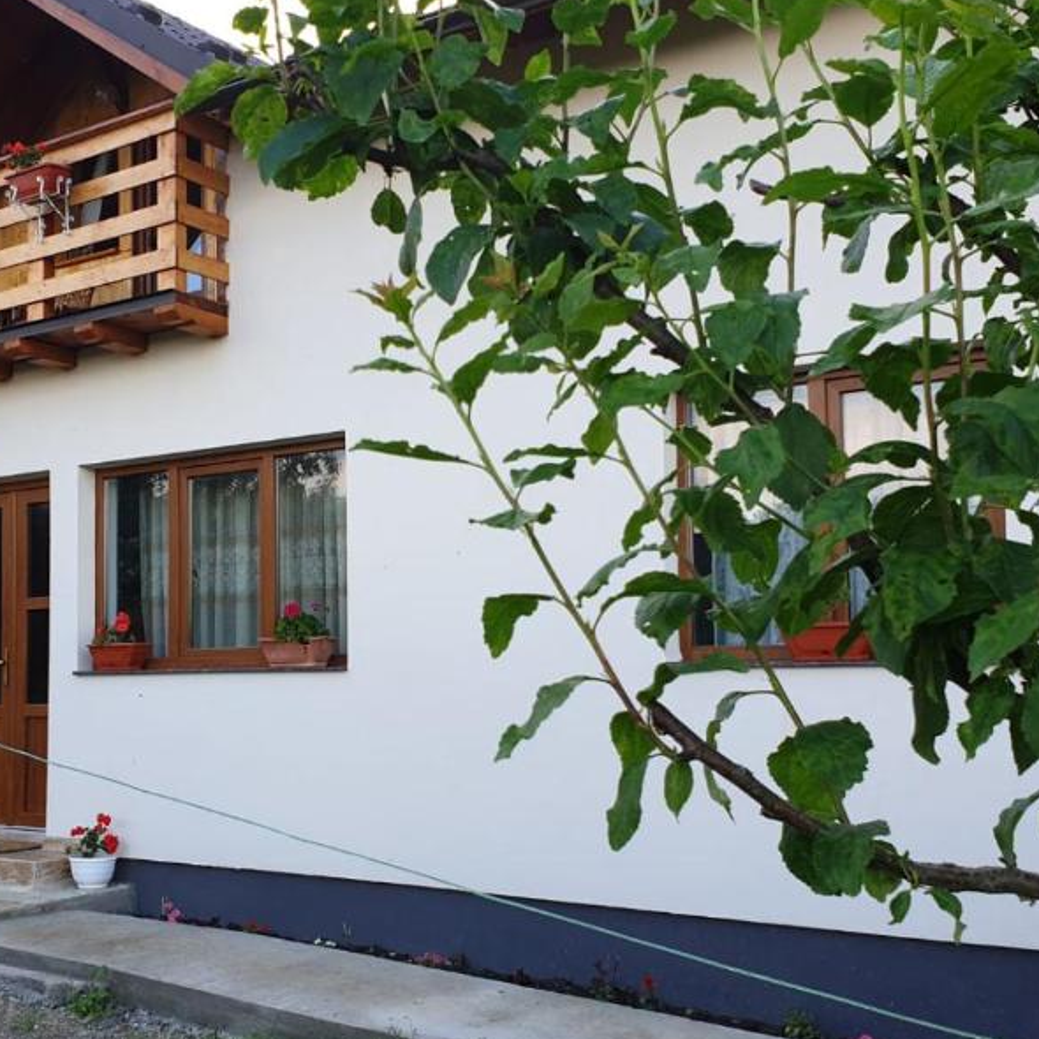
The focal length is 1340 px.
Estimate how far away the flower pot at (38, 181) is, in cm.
766.8
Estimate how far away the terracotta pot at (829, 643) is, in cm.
535.9
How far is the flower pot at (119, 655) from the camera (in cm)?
771.5
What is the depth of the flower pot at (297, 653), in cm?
695.7
